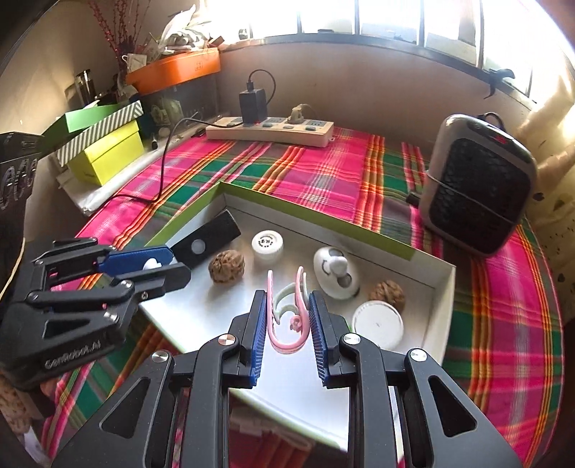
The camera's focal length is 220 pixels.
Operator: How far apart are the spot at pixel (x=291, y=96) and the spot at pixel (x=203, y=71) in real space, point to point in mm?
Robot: Roughly 236 mm
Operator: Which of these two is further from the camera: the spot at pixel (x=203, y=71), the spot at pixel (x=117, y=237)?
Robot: The spot at pixel (x=203, y=71)
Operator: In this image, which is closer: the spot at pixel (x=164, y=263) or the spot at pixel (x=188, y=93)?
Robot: The spot at pixel (x=164, y=263)
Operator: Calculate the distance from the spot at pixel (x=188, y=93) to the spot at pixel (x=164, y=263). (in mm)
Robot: Roughly 520 mm
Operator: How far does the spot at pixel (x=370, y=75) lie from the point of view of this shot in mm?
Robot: Roughly 346 mm
